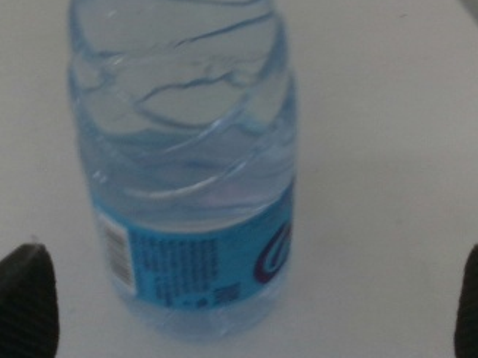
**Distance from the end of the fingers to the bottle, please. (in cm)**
Looks like 5.9 cm.

